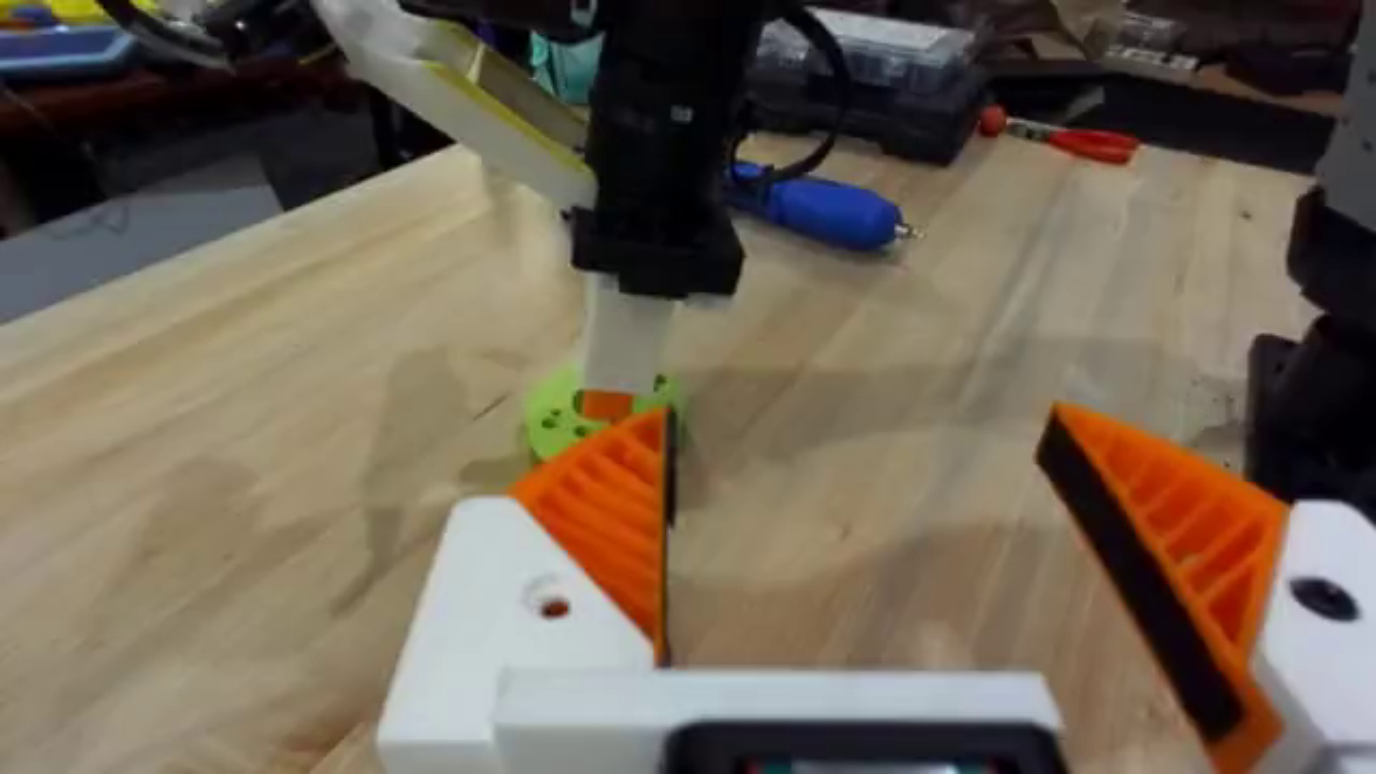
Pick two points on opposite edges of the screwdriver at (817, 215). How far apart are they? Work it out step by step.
Actual size ≈ 4.3 cm
Edge pixels: (813, 236), (825, 182)
Apparent size = √((825 − 813)² + (236 − 182)²) = 55 px
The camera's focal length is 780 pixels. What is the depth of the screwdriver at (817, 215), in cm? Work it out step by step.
Depth = focal length × actual size / apparent size = 780 × 4.3 / 55 = 61.0 cm
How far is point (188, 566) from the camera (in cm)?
35.6
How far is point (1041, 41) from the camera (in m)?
1.385
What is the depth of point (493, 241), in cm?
61.9
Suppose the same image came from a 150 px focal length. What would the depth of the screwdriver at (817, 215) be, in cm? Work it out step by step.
Depth = focal length × actual size / apparent size = 150 × 4.3 / 55 = 11.7 cm
